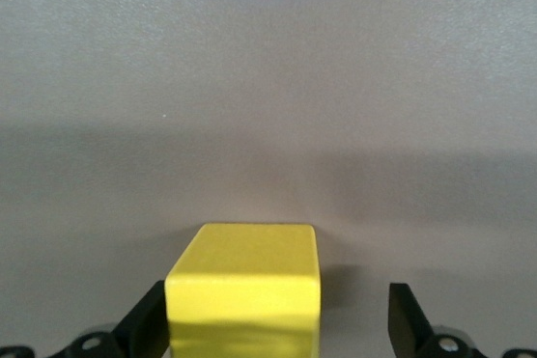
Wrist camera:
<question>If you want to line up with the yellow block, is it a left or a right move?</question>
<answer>To grasp the yellow block, the jaws have to slide left.</answer>
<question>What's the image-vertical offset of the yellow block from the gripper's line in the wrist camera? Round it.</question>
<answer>In the gripper's frame, the yellow block sits relative to its pointing line, up or down, at 2 cm up.</answer>
